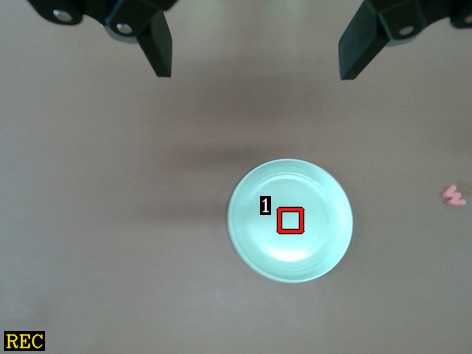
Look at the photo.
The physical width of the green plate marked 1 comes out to 20.1 cm.
